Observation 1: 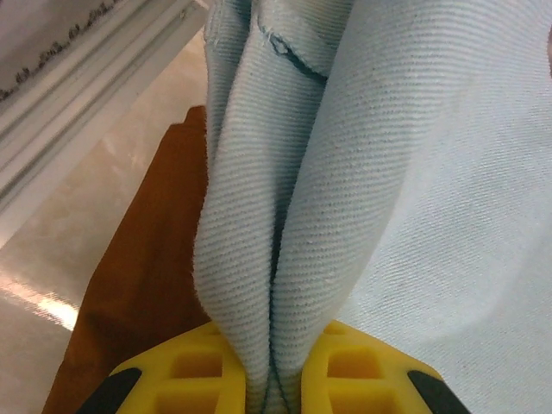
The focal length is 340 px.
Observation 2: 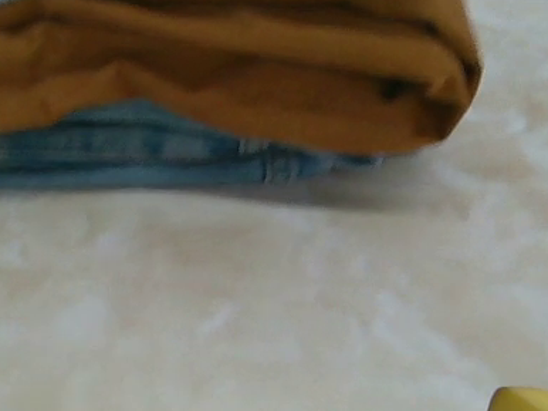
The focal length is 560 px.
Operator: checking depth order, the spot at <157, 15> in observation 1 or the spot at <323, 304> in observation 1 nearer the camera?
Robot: the spot at <323, 304> in observation 1
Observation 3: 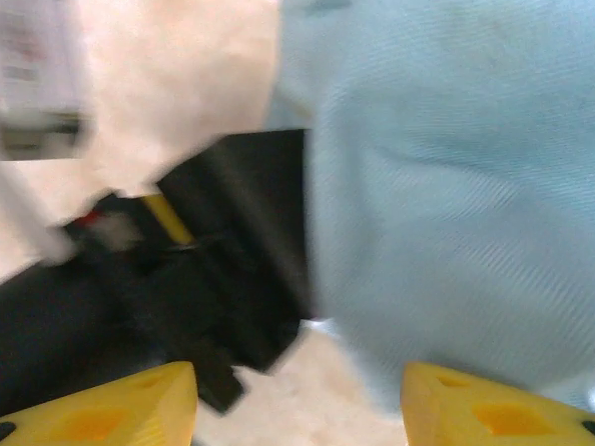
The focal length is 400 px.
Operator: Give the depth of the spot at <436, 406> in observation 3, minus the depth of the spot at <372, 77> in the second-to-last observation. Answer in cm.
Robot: -13.4 cm
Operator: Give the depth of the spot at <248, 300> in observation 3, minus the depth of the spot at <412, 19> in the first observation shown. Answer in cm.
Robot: 4.7 cm
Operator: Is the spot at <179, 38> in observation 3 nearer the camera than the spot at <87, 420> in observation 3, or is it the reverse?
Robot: the spot at <87, 420> in observation 3
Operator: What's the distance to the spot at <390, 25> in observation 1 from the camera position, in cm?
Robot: roughly 6.5 cm
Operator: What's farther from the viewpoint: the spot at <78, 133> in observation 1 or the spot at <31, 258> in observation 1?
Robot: the spot at <78, 133> in observation 1
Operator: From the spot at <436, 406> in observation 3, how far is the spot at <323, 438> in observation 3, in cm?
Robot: roughly 17.2 cm
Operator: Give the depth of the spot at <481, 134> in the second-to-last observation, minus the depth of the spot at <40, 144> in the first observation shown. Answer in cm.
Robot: 7.2 cm
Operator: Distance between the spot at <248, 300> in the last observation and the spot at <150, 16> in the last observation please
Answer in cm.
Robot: roughly 19.8 cm
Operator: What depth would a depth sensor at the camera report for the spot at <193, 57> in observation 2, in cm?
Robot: roughly 20.5 cm
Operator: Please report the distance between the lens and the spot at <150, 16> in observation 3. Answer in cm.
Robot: roughly 22.9 cm
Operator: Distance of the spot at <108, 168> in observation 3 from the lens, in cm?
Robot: roughly 26.2 cm
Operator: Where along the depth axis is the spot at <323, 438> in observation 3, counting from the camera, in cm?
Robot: roughly 21.9 cm
